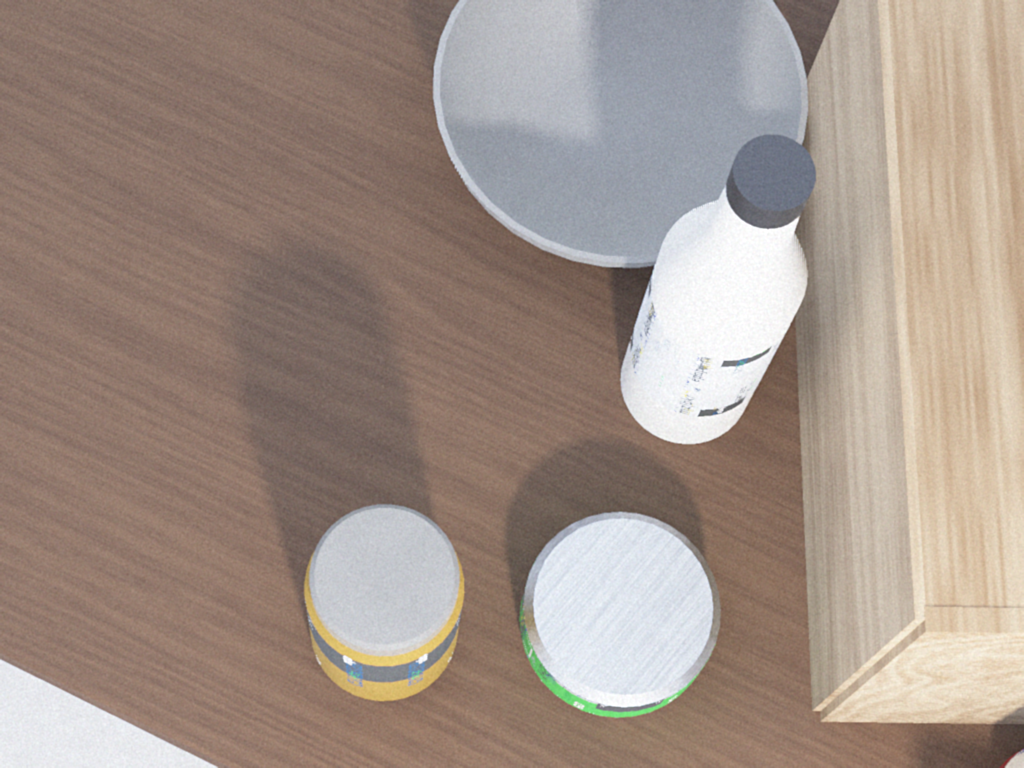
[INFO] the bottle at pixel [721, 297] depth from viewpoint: 806 millimetres
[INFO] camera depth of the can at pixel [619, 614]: 891 millimetres
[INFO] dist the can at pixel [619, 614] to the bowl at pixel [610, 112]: 254 millimetres
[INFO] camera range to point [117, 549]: 923 millimetres
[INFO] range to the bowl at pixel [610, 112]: 1002 millimetres
